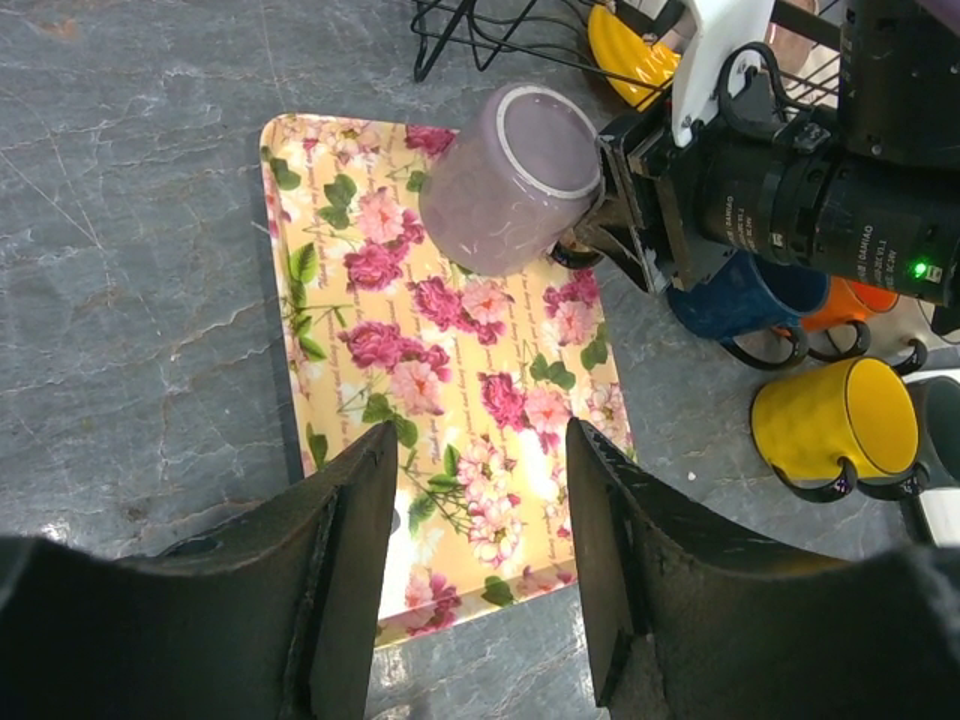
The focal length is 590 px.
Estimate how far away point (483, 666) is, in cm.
32.7
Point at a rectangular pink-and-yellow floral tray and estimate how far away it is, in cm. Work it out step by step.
Pixel: (482, 366)
Endpoints: (394, 124), (501, 606)
Apparent span = √((501 - 394)² + (606 - 124)²) = 494 px
Actual span ≈ 29.6 cm
Depth = focal length × actual span / apparent span = 590 × 29.6 / 494 = 35.4 cm
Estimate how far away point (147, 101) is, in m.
0.312
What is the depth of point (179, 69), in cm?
32.3
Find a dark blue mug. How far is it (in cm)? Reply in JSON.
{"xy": [755, 293], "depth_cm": 39.8}
